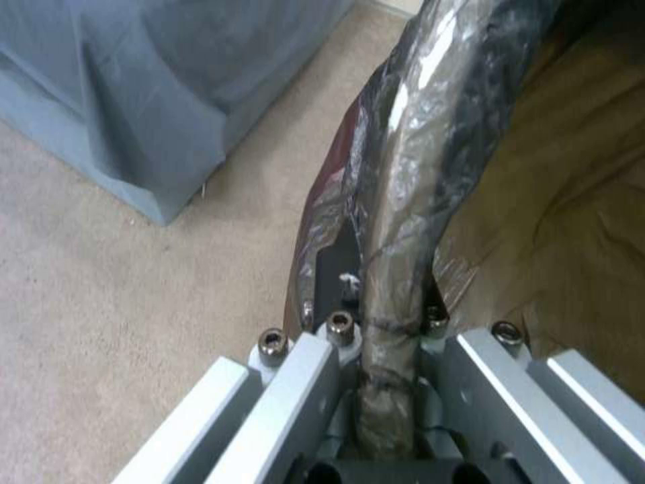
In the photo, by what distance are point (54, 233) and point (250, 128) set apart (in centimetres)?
35.1

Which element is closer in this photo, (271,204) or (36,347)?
(36,347)

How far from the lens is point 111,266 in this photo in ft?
1.627

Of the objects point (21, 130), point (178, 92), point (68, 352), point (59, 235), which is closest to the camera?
point (178, 92)

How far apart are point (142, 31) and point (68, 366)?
327mm

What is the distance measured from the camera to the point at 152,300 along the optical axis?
47.5 centimetres

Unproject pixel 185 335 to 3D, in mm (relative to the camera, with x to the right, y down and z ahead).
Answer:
(-188, 91, 454)

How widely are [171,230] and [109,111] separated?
201mm

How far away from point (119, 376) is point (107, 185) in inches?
9.86

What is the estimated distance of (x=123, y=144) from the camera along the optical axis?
38.0 cm

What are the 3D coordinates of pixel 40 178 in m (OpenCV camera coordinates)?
(-0.490, -0.090, 0.571)

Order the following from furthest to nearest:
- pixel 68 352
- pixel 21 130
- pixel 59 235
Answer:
pixel 21 130 → pixel 59 235 → pixel 68 352

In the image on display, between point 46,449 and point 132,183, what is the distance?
0.248 metres

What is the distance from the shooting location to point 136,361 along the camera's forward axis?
0.432m

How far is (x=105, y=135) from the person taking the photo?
0.358 metres

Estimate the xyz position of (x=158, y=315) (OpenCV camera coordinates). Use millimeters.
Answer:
(-230, 72, 464)

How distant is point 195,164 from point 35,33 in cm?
18.1

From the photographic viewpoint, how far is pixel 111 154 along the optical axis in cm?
36.8

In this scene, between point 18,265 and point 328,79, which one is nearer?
point 18,265

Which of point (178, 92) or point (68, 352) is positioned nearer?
point (178, 92)

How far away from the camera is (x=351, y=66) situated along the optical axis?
30.54 inches

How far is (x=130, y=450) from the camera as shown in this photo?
0.383 meters

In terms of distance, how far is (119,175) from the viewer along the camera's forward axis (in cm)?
38.4
